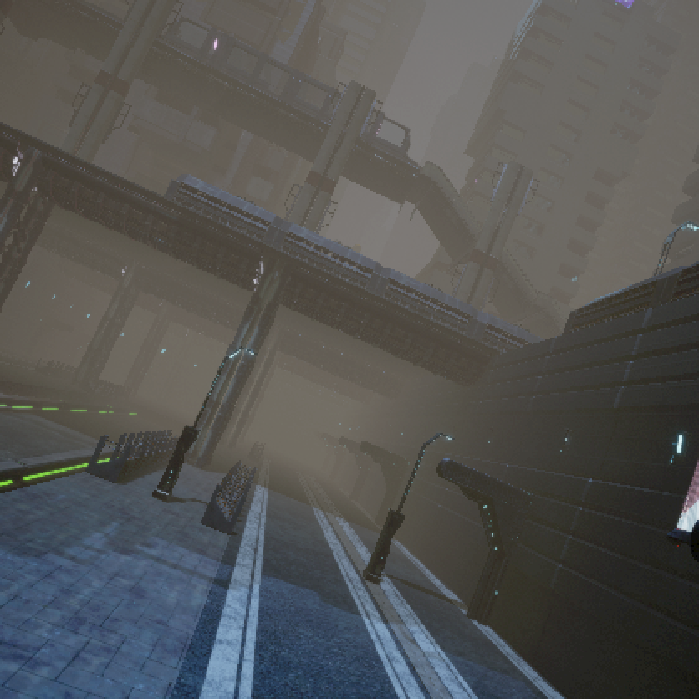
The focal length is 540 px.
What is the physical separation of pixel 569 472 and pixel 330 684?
12612 millimetres

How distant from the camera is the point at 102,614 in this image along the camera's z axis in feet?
26.3

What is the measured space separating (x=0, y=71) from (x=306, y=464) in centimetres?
6005

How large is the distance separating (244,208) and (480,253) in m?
20.7

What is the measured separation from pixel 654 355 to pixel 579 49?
6059cm

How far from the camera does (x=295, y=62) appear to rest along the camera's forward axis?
60760 mm

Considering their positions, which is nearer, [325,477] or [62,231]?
[62,231]

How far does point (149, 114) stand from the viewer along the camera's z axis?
5133 centimetres

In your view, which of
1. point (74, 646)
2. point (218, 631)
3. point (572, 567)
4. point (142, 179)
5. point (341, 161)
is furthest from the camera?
point (142, 179)

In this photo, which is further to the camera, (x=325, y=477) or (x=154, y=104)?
(x=325, y=477)

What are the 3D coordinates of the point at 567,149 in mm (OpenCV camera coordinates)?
(24556, -22203, 61635)

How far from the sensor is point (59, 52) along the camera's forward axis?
65186 millimetres

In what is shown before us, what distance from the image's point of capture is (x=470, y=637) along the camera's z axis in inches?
620

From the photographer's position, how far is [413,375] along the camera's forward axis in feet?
150

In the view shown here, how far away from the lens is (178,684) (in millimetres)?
6909

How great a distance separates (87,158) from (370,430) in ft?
118

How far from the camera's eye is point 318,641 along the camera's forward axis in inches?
413

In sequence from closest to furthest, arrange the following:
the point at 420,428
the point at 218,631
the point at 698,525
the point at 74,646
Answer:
the point at 74,646
the point at 698,525
the point at 218,631
the point at 420,428

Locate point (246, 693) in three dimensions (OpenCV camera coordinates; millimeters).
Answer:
(-1478, 4964, 7393)

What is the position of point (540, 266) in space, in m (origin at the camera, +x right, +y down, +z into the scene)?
(21.02, -8.86, 59.27)

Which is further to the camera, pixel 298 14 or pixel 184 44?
pixel 298 14

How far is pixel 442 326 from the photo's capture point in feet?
96.1

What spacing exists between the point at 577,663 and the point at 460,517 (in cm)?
1086
